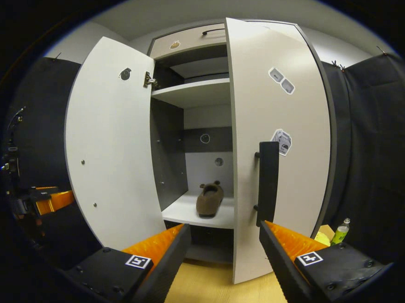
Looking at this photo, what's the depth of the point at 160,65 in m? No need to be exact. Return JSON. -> {"answer_m": 0.43}
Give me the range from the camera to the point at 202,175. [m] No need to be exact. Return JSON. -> {"answer_m": 0.70}
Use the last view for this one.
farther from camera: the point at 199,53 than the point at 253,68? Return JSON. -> {"answer": true}
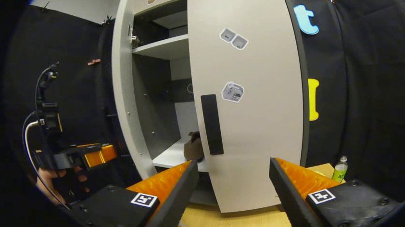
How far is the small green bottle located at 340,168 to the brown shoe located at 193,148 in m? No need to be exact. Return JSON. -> {"answer_m": 0.66}
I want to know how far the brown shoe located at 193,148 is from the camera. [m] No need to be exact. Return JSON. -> {"answer_m": 0.51}
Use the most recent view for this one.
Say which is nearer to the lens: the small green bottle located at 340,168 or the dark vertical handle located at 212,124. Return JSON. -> {"answer": "dark vertical handle"}
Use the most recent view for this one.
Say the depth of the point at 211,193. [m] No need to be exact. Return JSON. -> {"answer_m": 0.56}
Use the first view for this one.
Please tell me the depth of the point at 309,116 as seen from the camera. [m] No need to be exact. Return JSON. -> {"answer_m": 0.26}
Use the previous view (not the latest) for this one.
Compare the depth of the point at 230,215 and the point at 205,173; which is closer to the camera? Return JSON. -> {"answer": "point at 230,215"}
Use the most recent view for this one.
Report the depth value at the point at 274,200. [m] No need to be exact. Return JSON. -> {"answer_m": 0.41}
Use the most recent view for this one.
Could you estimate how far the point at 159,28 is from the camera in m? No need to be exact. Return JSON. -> {"answer_m": 0.57}
